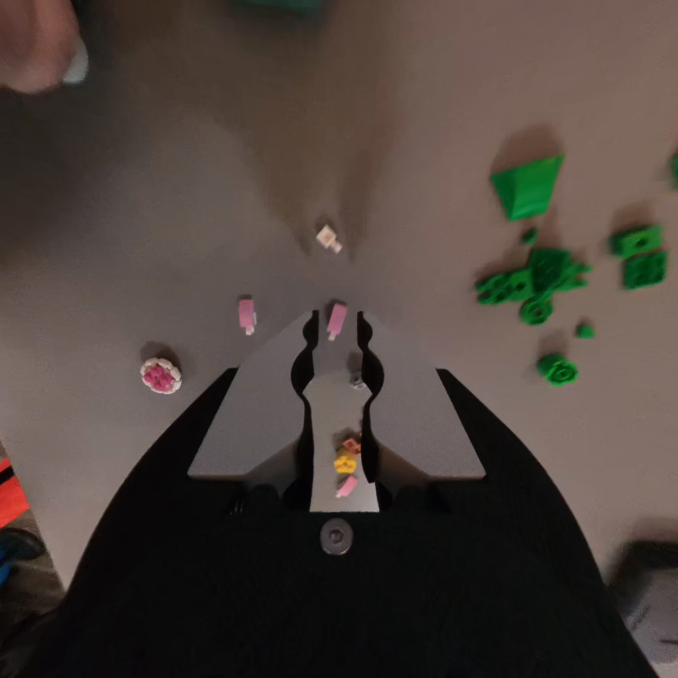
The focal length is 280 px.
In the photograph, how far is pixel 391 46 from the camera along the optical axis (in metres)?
0.124

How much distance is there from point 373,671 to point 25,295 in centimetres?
27.4

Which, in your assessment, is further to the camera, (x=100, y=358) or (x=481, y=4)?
(x=100, y=358)

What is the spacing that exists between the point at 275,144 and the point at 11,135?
145mm

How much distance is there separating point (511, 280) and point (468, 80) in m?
0.093

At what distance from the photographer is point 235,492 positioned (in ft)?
0.202

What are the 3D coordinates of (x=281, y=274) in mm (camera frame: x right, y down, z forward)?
(-34, -38, 169)

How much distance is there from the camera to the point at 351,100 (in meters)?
0.133

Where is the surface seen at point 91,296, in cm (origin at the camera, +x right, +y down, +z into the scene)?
(-16.2, -2.8, 18.6)

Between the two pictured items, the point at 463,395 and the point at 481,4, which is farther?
the point at 481,4

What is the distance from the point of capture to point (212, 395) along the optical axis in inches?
3.36

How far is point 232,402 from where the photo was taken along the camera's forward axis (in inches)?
3.26

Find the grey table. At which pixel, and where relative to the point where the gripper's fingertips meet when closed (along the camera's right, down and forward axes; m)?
(183, 220), offset (-0.088, -0.054, 0.009)

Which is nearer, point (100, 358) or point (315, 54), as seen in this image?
point (315, 54)

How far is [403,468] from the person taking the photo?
67mm

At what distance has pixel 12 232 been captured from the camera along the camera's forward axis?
17.4 centimetres

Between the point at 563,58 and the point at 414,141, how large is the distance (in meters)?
0.065

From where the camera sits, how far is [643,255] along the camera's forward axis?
0.474 feet
